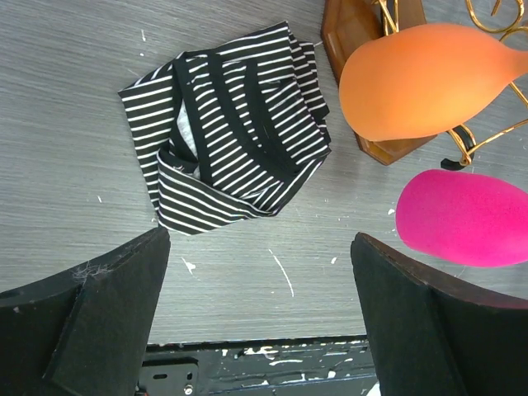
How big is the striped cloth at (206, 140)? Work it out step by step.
Physical span ≈ 21.0 cm
Opposite edges: (139, 161), (325, 104)
Span in pixels = √((325 - 139)² + (161 - 104)²) = 195 px
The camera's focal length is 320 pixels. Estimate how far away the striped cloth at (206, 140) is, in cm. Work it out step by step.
Distance from the camera = focal length × physical span / span in pixels = 320 × 21.0 / 195 = 34.5 cm
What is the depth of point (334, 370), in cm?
47.7
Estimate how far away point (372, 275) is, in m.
0.120
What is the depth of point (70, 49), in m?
0.292
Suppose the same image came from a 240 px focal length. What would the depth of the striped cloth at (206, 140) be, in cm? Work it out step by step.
Distance from the camera = focal length × physical span / span in pixels = 240 × 21.0 / 195 = 25.8 cm
